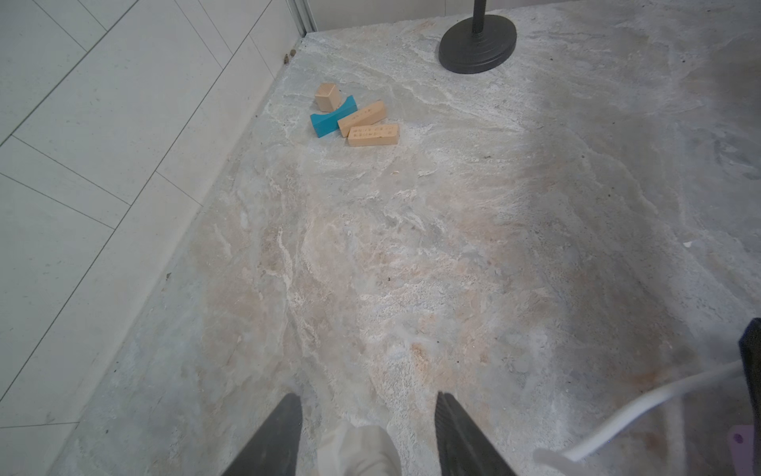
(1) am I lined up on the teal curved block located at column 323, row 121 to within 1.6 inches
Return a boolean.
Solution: false
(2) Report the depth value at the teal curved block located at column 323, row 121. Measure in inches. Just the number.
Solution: 16.5
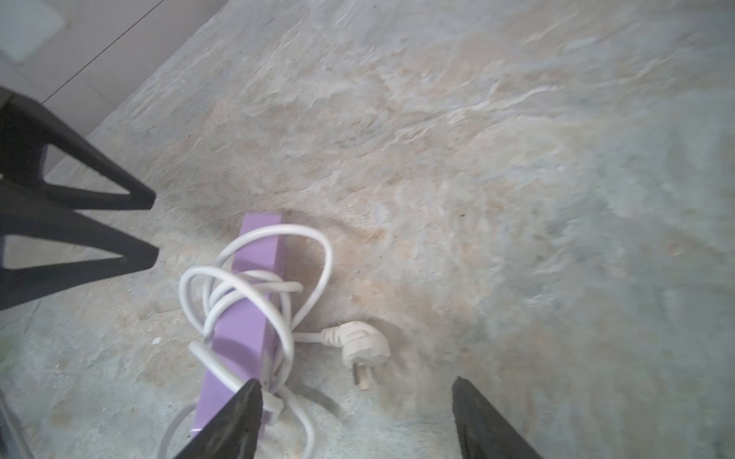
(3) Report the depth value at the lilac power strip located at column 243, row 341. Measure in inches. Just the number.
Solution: 6.7
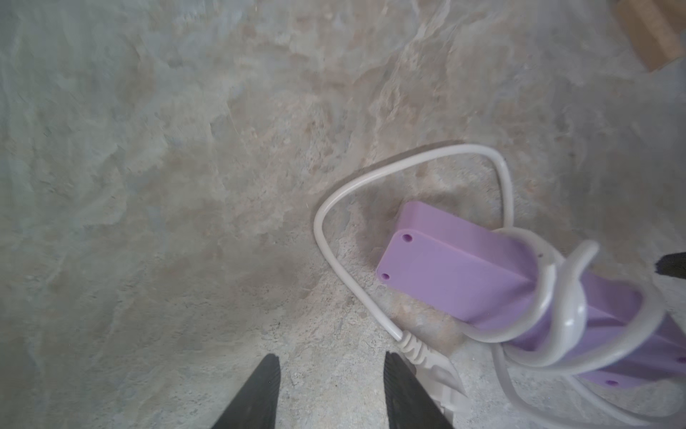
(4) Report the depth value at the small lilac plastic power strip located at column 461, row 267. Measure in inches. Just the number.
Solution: 5.4
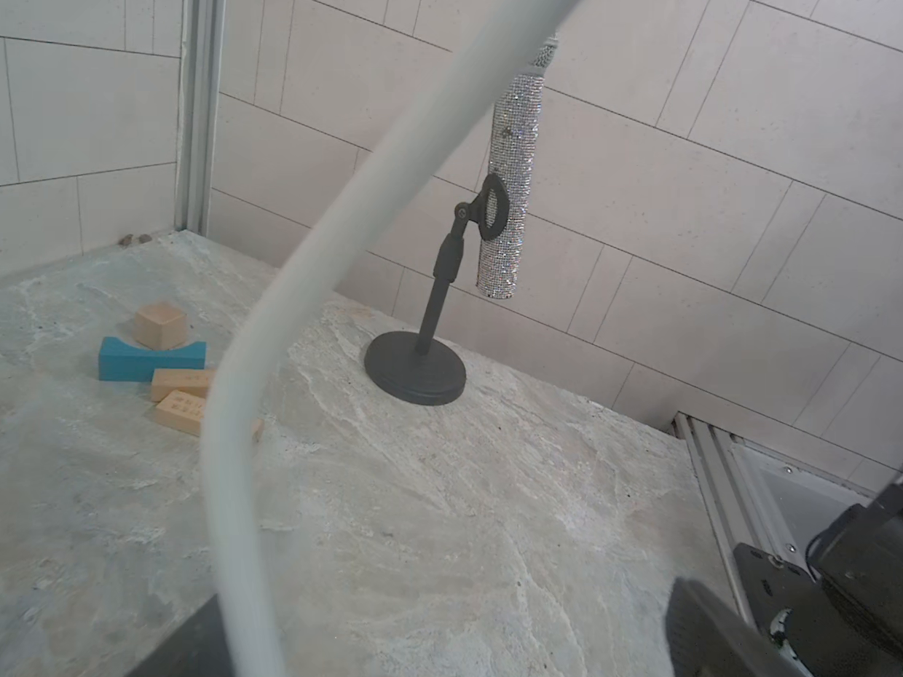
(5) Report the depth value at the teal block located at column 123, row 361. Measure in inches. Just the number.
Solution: 15.2
